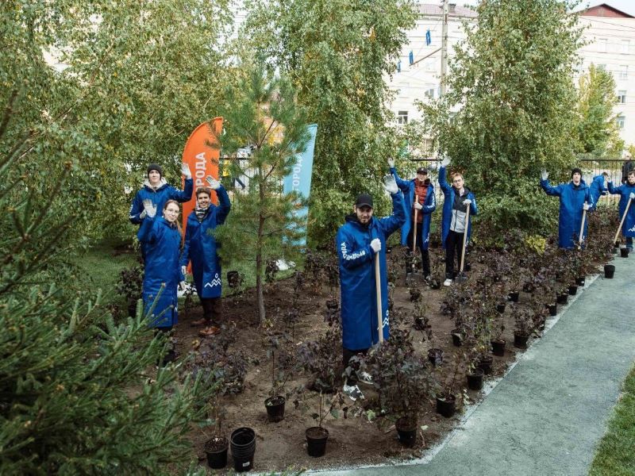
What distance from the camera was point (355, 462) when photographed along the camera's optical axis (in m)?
3.94

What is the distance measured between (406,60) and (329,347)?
3917 cm

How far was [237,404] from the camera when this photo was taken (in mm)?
4867

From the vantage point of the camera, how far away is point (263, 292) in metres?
8.73

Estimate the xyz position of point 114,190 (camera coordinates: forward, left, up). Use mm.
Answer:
(6395, 2675, 633)

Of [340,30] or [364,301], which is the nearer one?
[364,301]

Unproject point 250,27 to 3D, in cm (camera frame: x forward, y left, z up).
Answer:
(1052, 145, 457)

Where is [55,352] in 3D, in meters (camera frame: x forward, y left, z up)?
(1.65, 0.89, -0.39)

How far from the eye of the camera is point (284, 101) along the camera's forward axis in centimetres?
634

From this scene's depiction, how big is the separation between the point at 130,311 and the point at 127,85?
11.2 ft

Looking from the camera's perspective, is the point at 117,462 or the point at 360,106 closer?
the point at 117,462

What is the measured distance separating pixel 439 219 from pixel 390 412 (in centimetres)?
969

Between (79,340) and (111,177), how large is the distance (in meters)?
4.24

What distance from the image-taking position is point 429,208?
9.30 meters

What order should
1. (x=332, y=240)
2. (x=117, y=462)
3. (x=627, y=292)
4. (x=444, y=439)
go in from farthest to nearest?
(x=332, y=240)
(x=627, y=292)
(x=444, y=439)
(x=117, y=462)

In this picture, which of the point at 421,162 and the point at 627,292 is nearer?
the point at 627,292

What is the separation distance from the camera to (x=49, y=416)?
1572mm

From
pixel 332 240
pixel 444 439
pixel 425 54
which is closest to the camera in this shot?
pixel 444 439

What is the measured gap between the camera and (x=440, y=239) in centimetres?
1284

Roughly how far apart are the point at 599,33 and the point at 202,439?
49.4 m

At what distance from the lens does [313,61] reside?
384 inches

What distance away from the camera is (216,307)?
22.3 ft

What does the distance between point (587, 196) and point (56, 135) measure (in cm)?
969
